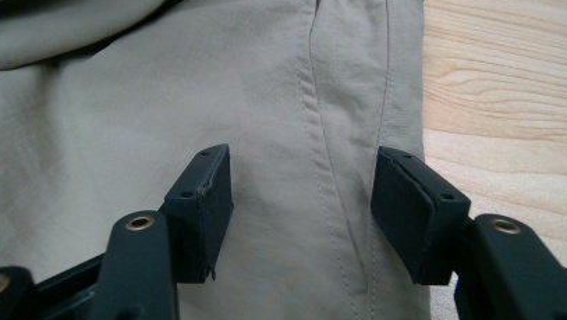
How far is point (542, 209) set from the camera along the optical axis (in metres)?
0.111

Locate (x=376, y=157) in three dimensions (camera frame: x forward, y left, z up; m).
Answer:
(0.090, -0.027, 0.001)

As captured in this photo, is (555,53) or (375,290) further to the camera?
(555,53)

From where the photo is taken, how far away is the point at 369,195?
3.64 inches

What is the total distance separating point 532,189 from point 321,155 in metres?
0.084

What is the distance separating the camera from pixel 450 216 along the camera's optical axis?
66mm

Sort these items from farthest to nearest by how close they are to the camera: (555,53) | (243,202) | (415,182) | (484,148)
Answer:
(555,53) > (484,148) > (243,202) > (415,182)

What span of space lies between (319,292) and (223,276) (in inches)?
1.05

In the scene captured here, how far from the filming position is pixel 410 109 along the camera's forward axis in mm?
103

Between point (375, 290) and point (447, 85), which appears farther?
point (447, 85)

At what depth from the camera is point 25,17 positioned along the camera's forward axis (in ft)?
0.424

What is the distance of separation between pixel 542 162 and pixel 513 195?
0.073ft

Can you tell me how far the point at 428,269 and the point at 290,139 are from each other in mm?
55

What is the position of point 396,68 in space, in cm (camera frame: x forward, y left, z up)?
(11.0, -4.1, 3.3)

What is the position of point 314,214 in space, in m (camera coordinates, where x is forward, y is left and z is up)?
(0.090, -0.009, -0.016)

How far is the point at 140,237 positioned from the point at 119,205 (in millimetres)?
43

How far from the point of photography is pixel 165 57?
0.416 ft

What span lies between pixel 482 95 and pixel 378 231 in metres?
0.095

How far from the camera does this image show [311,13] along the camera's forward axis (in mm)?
134

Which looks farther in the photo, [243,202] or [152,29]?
[152,29]

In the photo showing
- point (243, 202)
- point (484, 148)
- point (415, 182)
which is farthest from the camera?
point (484, 148)

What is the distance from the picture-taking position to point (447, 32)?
0.523 feet

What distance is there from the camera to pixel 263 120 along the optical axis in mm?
107
